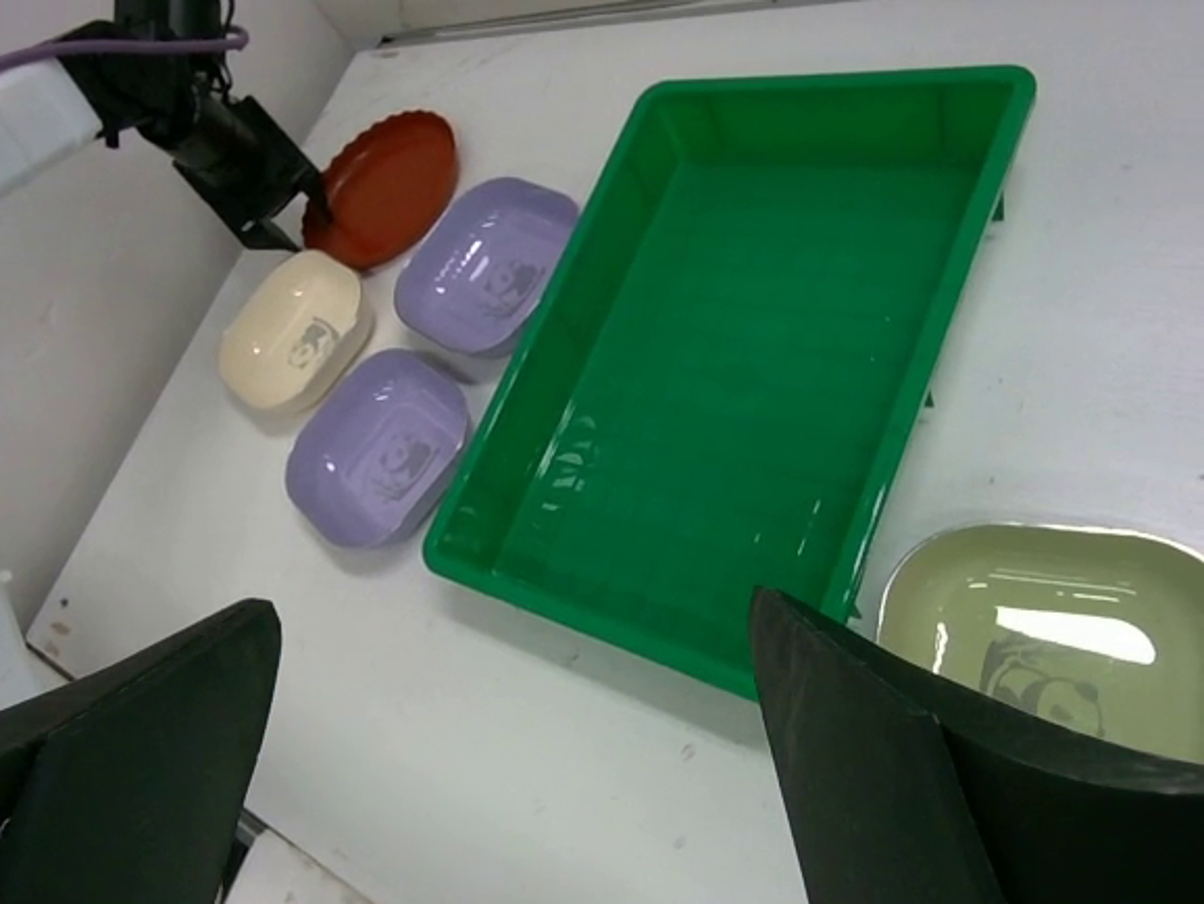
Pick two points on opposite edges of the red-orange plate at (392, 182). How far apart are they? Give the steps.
Physical size ≈ 15.9 cm
Opposite edges: (333, 256), (440, 117)
Size in pixels = √((440 − 333)² + (256 − 117)²) = 175 px
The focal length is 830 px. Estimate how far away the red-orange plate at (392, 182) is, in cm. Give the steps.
Distance from the camera = focal length × physical size ÷ size in pixels = 830 × 15.9 ÷ 175 = 75.4 cm
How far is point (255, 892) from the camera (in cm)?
53.0
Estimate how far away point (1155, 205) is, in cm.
43.5
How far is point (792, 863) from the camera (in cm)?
39.4
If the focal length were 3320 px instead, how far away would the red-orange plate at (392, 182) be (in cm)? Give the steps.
Distance from the camera = focal length × physical size ÷ size in pixels = 3320 × 15.9 ÷ 175 = 301.6 cm
